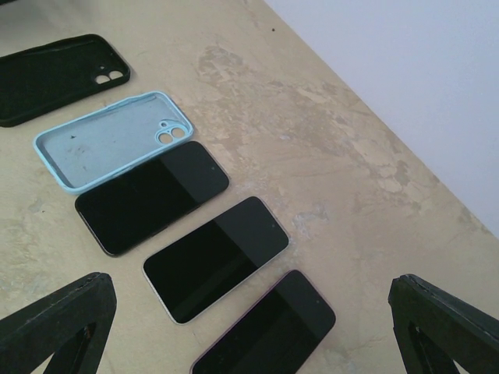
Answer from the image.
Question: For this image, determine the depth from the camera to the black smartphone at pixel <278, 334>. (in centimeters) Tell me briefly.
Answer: Maybe 29.1 cm.

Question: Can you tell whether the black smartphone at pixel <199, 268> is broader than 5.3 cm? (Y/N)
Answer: Y

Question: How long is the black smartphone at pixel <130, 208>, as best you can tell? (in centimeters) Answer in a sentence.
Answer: I'd guess 14.5 cm.

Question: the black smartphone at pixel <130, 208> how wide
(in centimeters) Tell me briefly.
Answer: 7.1 cm or so.

